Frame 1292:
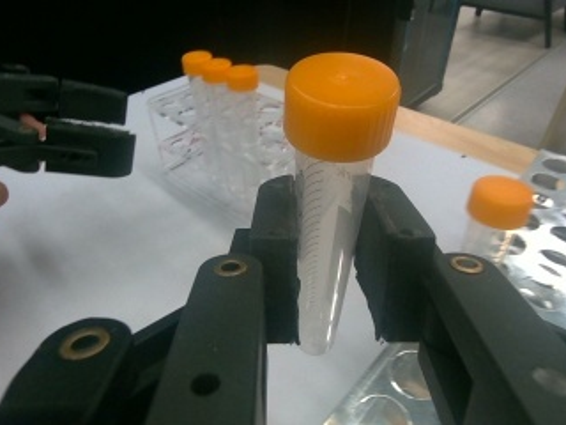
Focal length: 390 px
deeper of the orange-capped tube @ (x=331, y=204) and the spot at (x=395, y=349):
spot at (x=395, y=349)
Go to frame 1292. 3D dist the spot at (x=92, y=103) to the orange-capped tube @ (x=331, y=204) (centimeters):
24.3
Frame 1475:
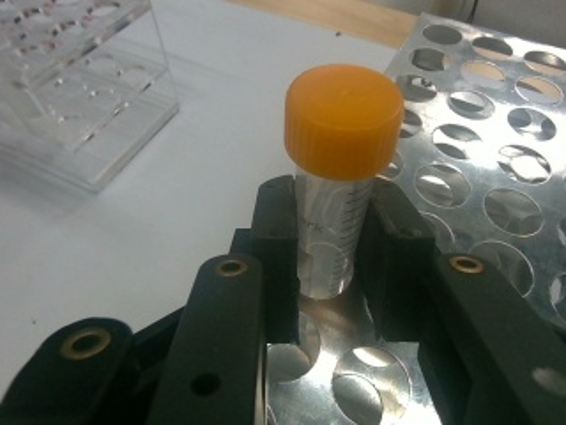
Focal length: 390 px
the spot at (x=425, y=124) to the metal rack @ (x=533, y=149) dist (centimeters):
4.0
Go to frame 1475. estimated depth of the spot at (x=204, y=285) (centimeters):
6.7
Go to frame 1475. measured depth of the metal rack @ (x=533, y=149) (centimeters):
13.7
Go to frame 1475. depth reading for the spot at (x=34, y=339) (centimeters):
17.2
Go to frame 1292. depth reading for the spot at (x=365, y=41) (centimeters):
138.5
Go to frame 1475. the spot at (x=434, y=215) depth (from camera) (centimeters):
12.0
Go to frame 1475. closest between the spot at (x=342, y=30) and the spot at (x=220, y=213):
spot at (x=220, y=213)
